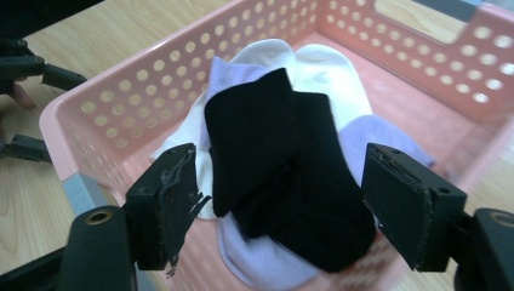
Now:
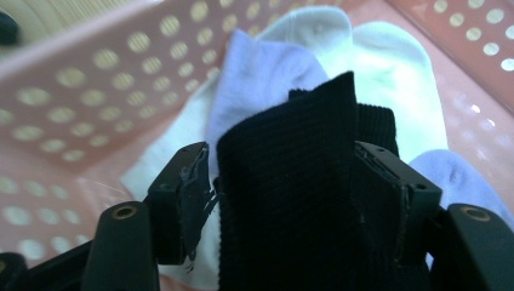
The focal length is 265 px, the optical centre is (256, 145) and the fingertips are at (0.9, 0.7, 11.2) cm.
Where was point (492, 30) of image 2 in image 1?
[384, 37]
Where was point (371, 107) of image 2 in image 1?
[311, 93]
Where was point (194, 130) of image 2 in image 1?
[197, 125]
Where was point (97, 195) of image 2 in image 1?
[135, 172]
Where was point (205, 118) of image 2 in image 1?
[203, 116]
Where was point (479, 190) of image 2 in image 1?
[396, 137]
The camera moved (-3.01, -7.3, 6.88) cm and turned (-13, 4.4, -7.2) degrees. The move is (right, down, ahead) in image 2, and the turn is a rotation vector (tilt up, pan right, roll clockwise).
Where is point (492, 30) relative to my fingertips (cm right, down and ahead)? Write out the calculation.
Same point in image 1: (384, 37)
Lens distortion: small
Without the rotation = (384, 37) rotated by (13, -4.4, 7.2) degrees = (391, -17)
Disparity in x = 391 − 492 = -101 px
Pixels from centre = 391 − 256 = 135 px
Depth = (focal length × move right − pixels from centre × move ahead) ÷ disparity = (265 × (-3.01) − 135 × 6.88) ÷ (-101) = (-797.65 − 928.8) ÷ (-101) = -1726.45 ÷ (-101) = 17.1 cm
Right of the camera ≈ 15.4 cm
Down from the camera ≈ -7.5 cm
From the fingertips = (right, down, depth) − fingertips = (15.4, -7.5, 17.1) − (0.9, 0.7, 11.2) = (14.5, -8.2, 5.9) cm
Between the fingers? no
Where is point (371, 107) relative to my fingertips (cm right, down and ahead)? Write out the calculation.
Same point in image 1: (311, 93)
Lens distortion: small
Without the rotation = (311, 93) rotated by (13, -4.4, 7.2) degrees = (303, 35)
Disparity in y = 35 − 107 = -72 px
Pixels from centre = 35 − 145 = -110 px
Depth = (focal length × move down − pixels from centre × move ahead) ÷ disparity = (265 × (-7.3) − (-110) × 6.88) ÷ (-72) = (-1934.5 − (-756.8)) ÷ (-72) = -1177.7 ÷ (-72) = 16.4 cm
Right of the camera = (x − centre x) × depth ÷ focal length = (371 − 256) × 16.4 ÷ 265 = 7.1 cm
Down from the camera = (y − centre y) × depth ÷ focal length = (107 − 145) × 16.4 ÷ 265 = -2.4 cm
From the fingertips = (right, down, depth) − fingertips = (7.1, -2.4, 16.4) − (0.9, 0.7, 11.2) = (6.2, -3.1, 5.2) cm
Between the fingers? no
